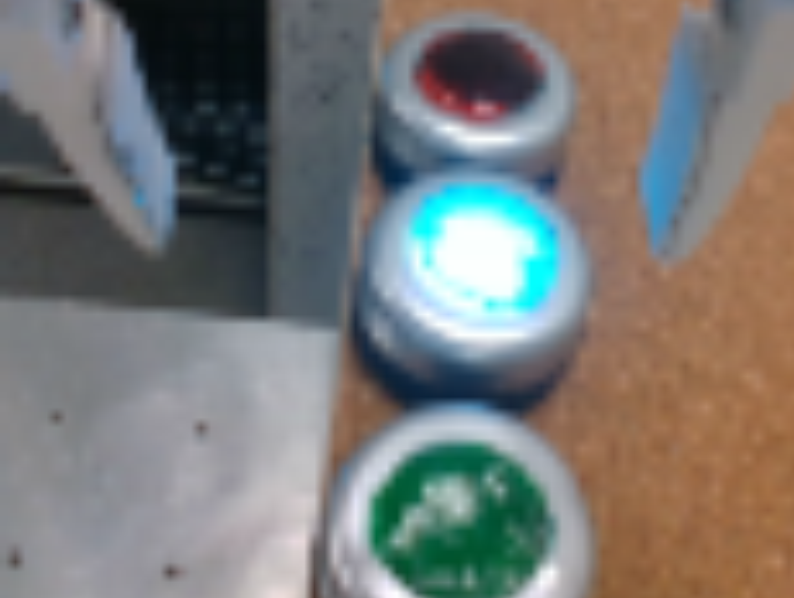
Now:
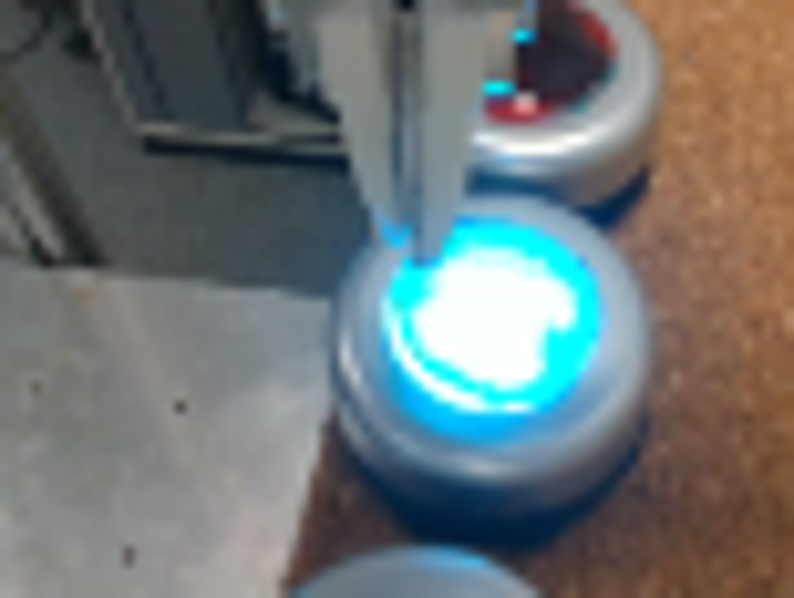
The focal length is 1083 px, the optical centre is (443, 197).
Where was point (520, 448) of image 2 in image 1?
[508, 338]
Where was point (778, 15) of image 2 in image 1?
[641, 55]
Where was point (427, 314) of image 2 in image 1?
[437, 249]
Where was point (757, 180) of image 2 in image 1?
[637, 172]
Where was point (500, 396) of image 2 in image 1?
[493, 303]
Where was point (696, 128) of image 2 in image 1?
[590, 135]
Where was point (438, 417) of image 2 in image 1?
[450, 318]
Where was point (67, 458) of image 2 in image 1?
out of view
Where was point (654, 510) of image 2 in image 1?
[585, 395]
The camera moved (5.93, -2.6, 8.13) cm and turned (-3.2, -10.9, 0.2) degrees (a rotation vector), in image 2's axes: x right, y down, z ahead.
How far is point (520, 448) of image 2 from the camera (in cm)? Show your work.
In image 1: (508, 338)
Lens distortion: small
Corrected for the turn = (508, 338) rotated by (3.2, 10.9, -0.2) degrees = (719, 279)
Parallax in x = 719 - 520 = 199 px
Pixels from centre = 719 - 443 = 276 px
Depth = (focal length * move right - pixels from centre * move ahead) / parallax = (1083 * 5.93 - 276 * 8.13) / 199 = (6422.19 - 2243.88) / 199 = 4178.31 / 199 = 21.0 cm
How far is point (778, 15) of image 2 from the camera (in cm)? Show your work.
In image 1: (641, 55)
Lens distortion: small
Corrected for the turn = (641, 55) rotated by (3.2, 10.9, -0.2) degrees = (867, -18)
Parallax in x = 867 - 778 = 89 px
Pixels from centre = 867 - 443 = 424 px
Depth = (focal length * move right - pixels from centre * move ahead) / parallax = (1083 * 5.93 - 424 * 8.13) / 89 = (6422.19 - 3447.12) / 89 = 2975.07 / 89 = 33.4 cm
